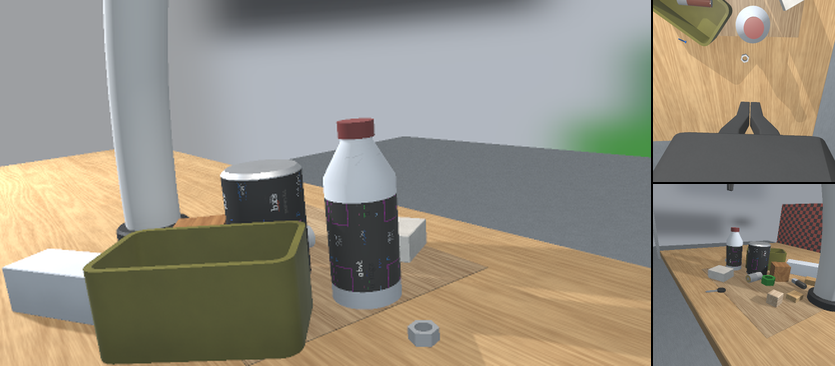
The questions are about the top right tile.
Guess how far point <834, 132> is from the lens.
Approx. 154.9 cm
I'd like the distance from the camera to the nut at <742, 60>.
Approx. 38.5 cm
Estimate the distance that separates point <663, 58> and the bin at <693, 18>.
Approx. 13.6 cm
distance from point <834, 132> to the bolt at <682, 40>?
Approx. 172.0 cm
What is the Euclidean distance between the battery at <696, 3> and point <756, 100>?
Approx. 28.8 cm
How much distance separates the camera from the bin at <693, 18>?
Approx. 34.6 cm
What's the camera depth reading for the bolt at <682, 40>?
Approx. 37.1 cm
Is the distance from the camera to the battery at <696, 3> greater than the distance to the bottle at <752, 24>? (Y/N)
Y
